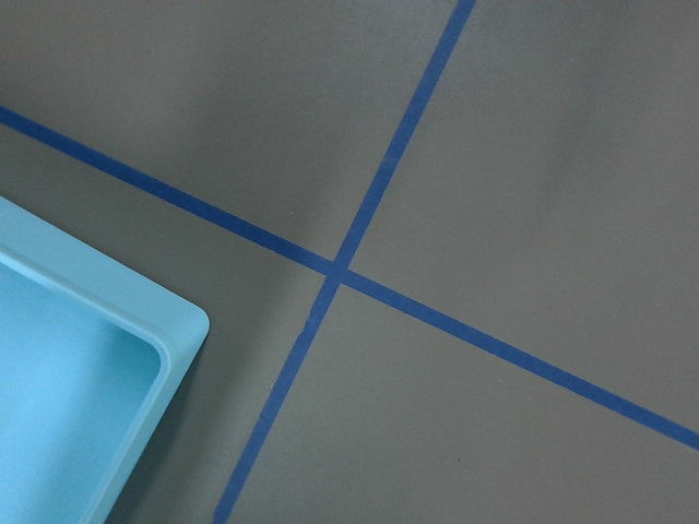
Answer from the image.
line length the point at <42, 389> to the point at <533, 475> (centimeters)	33.0
camera range to the point at <42, 389> (centimeters)	33.0
estimated depth of the point at <116, 214> (centimeters)	32.7
estimated depth of the point at <25, 40> (centimeters)	32.2
distance camera to the point at <533, 475> (centimeters)	33.5
the point at <516, 419> depth (from camera) (centimeters)	33.3
the point at <662, 360> distance from viewpoint (centimeters)	33.1
